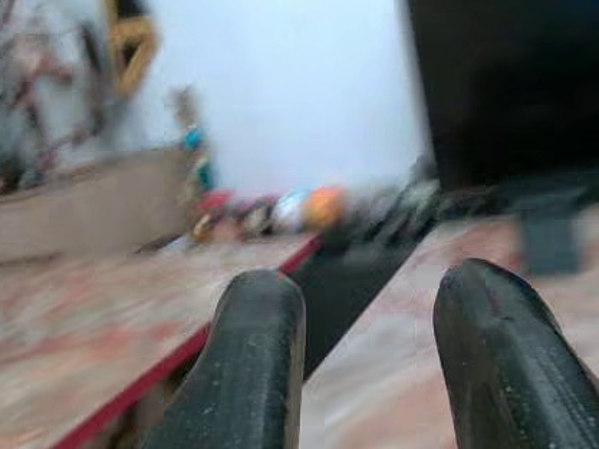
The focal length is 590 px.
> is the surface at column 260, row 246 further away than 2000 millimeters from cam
No
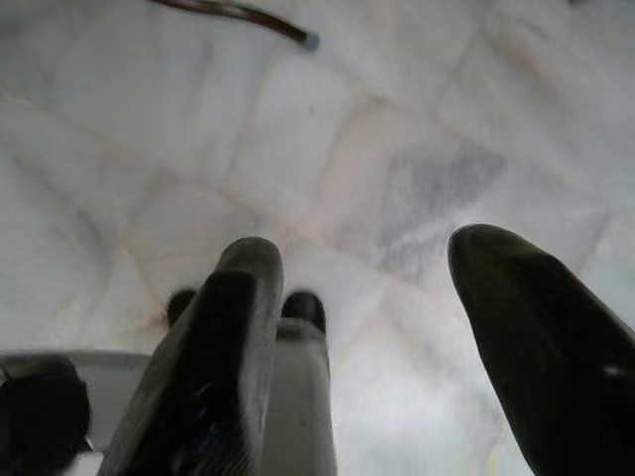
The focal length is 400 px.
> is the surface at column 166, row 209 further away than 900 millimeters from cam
No
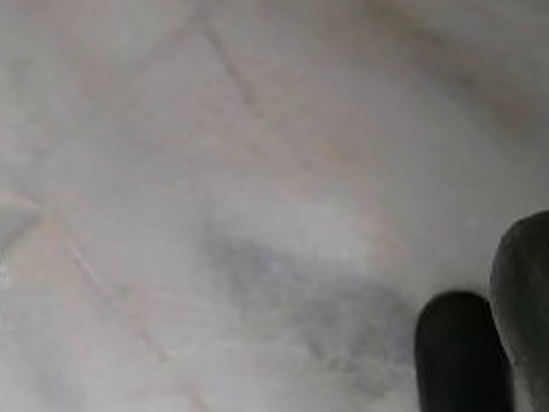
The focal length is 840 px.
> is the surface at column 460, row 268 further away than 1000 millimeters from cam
No
